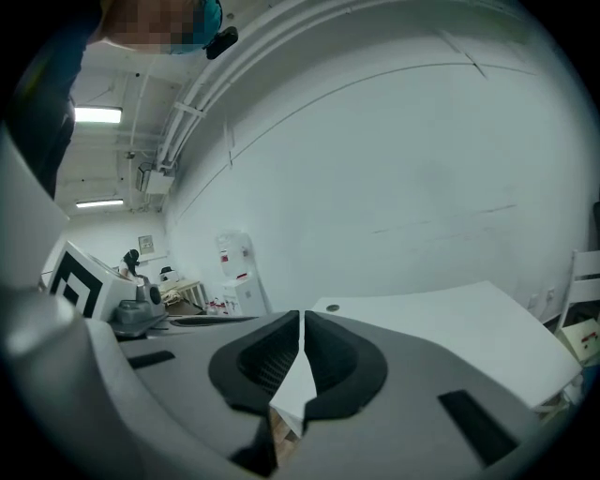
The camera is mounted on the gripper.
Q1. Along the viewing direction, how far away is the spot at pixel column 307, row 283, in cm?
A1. 109.4 centimetres

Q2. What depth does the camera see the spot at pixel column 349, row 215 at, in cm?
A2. 86.3 centimetres

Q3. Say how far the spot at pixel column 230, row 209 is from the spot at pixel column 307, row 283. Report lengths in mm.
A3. 1138 millimetres

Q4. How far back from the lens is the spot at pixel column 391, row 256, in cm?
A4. 76.3 centimetres

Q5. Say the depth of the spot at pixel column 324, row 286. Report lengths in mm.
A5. 1018 millimetres

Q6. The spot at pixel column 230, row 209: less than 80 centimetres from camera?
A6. No

